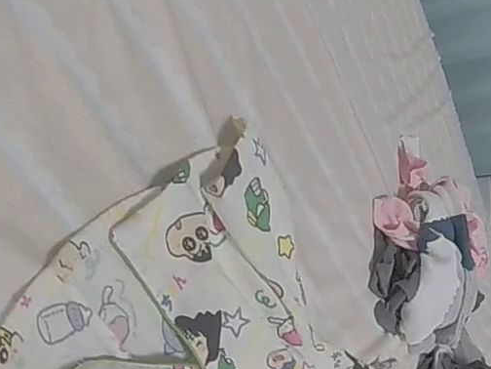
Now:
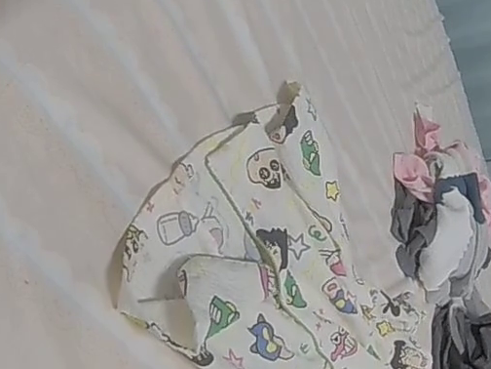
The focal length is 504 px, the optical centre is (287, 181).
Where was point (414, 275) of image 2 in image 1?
[395, 330]
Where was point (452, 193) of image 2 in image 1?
[438, 241]
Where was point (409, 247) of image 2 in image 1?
[389, 303]
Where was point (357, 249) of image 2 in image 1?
[322, 316]
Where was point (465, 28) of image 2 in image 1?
[457, 43]
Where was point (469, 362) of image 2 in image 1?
out of view
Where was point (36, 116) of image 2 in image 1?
out of view
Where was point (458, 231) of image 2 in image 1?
[444, 284]
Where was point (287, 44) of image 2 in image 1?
[242, 94]
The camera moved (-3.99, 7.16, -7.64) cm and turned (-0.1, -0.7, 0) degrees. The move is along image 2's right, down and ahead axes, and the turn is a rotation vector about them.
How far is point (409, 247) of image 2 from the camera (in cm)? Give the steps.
Same point in image 1: (389, 303)
Lens distortion: small
Corrected for the turn = (389, 303) rotated by (0.1, 0.7, 0) degrees = (395, 302)
Parallax in y = 302 − 247 = 55 px
Pixels from centre = 302 − 181 = 121 px
Depth = (focal length × move down − pixels from centre × move ahead) ÷ parallax = (504 × 7.16 − 121 × (-7.64)) ÷ 55 = (3608.64 − (-924.44)) ÷ 55 = 4533.08 ÷ 55 = 82.4 cm
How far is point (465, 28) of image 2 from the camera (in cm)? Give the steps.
Same point in image 1: (457, 43)
Lens distortion: too large to triangulate
Depth ≈ 169.5 cm
